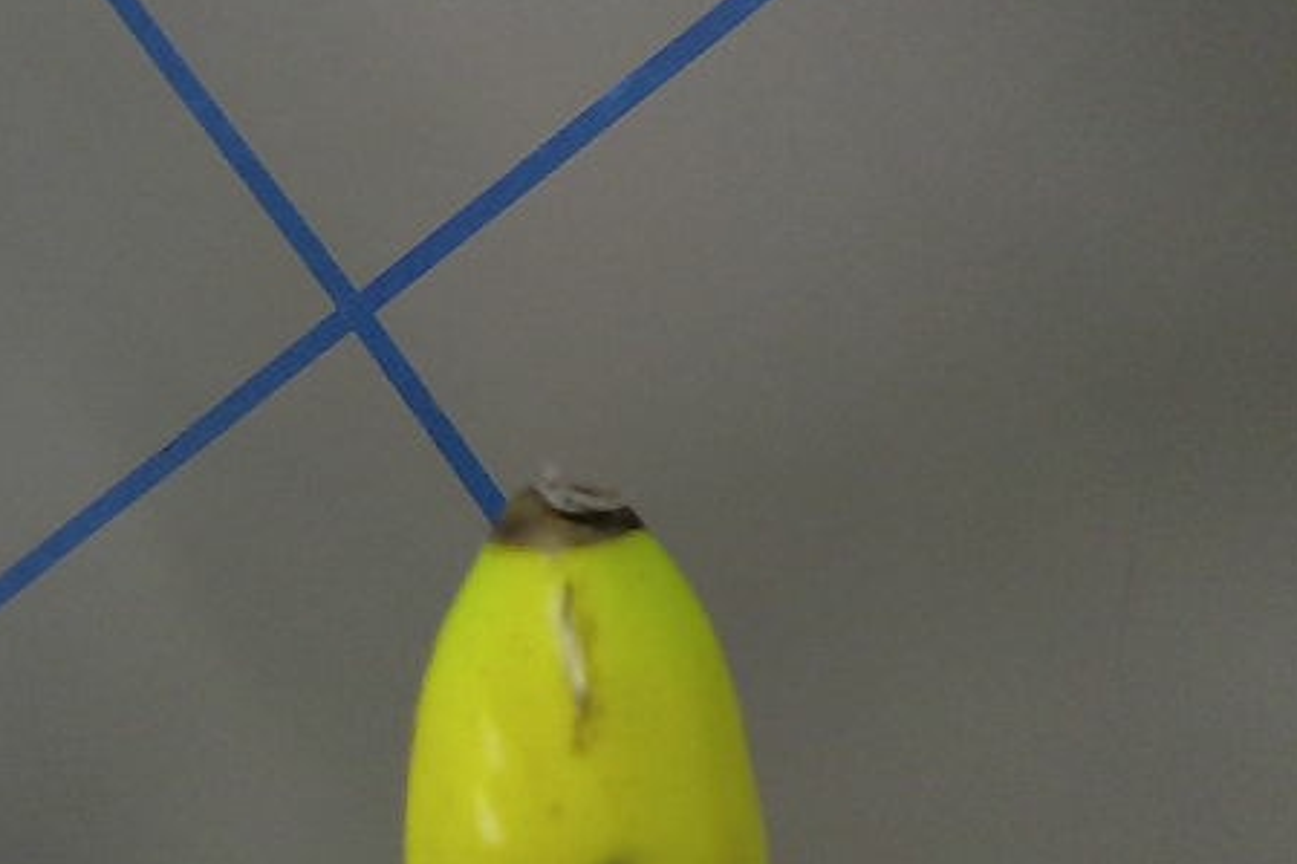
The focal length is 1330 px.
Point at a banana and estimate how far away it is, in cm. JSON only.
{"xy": [582, 796], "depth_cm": 13.3}
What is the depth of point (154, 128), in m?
0.514
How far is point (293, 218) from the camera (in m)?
0.501
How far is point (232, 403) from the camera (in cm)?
51.0
